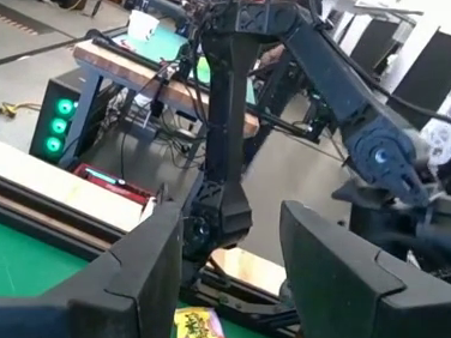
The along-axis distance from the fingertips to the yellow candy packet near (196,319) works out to 305 mm.
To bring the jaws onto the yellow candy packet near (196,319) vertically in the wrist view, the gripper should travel 321 mm down.
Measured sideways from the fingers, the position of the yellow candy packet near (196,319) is 17 mm left.
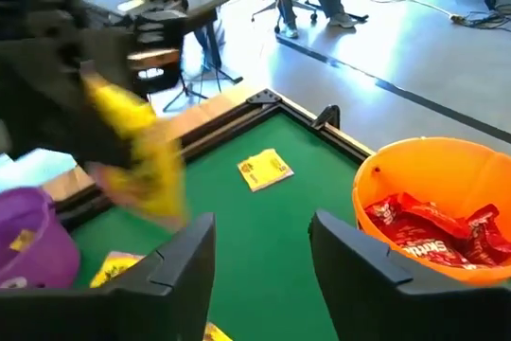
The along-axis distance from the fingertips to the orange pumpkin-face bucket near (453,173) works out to 253 mm.
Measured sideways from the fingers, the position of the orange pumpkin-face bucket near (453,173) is 255 mm right.
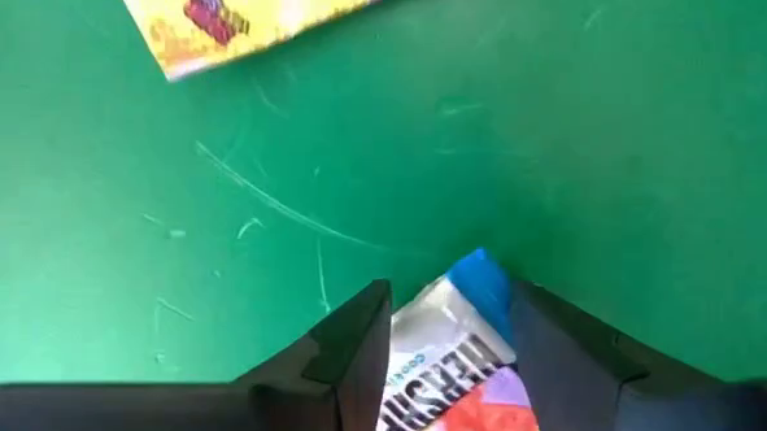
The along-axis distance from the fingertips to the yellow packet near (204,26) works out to 8 mm.
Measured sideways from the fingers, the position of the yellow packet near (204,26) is 59 mm left.
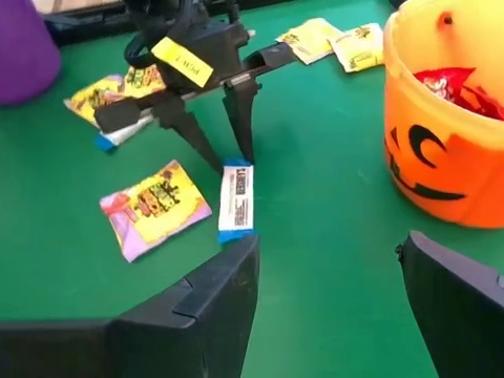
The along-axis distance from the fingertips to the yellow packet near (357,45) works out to 382 mm.
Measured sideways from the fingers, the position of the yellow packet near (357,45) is 61 mm right.
